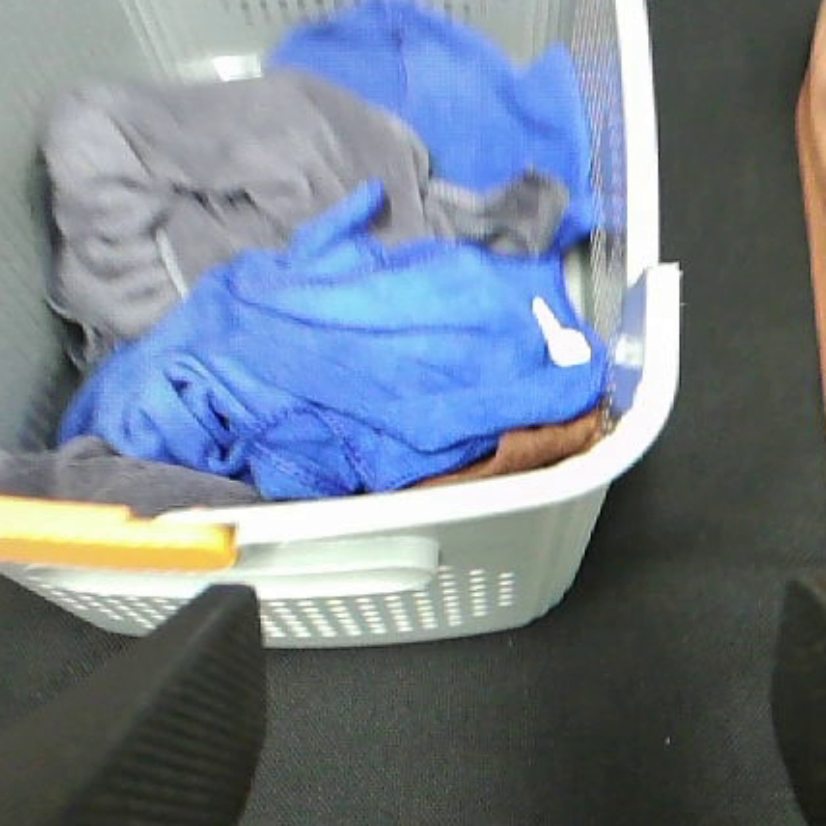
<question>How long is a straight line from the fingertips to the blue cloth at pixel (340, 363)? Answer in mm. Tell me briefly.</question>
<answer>The blue cloth at pixel (340, 363) sits 279 mm from the gripper's fingertips.</answer>
